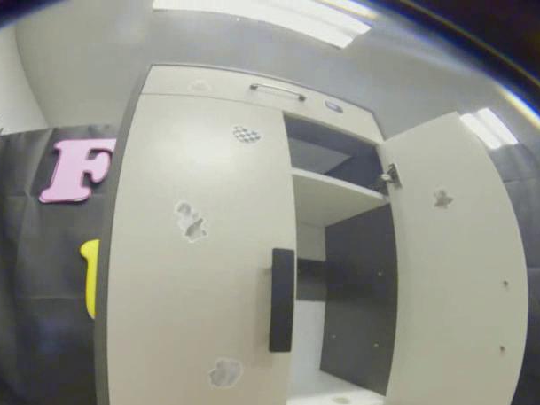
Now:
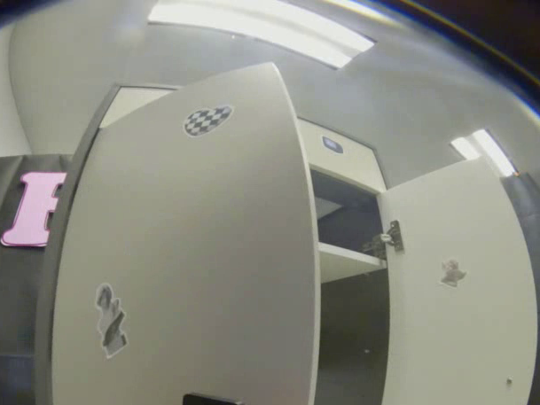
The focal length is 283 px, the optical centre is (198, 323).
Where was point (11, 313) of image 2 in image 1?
[53, 260]
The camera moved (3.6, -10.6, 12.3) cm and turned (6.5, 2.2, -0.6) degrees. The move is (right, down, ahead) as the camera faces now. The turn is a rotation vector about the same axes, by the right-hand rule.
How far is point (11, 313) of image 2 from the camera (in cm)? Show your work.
In image 1: (53, 260)
Lens distortion: too large to triangulate
Estimated depth ≈ 66.1 cm
